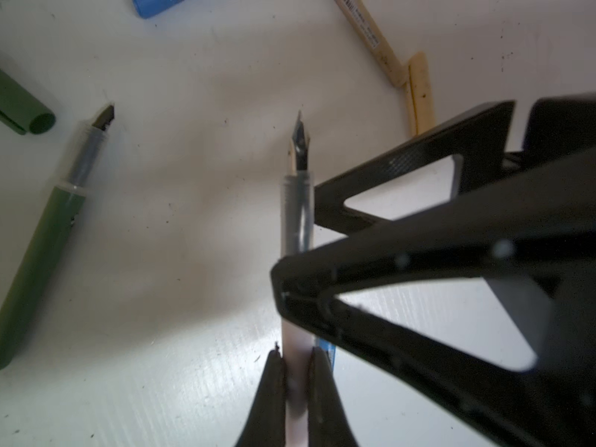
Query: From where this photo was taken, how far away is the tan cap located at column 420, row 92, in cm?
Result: 17.5 centimetres
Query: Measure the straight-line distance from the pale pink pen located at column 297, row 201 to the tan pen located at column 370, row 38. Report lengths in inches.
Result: 5.8 inches
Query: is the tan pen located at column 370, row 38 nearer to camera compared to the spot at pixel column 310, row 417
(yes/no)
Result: No
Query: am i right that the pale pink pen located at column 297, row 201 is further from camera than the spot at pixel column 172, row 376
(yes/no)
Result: No
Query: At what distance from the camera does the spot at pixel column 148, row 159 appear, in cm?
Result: 13.1 centimetres
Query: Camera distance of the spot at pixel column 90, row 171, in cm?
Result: 11.9 centimetres
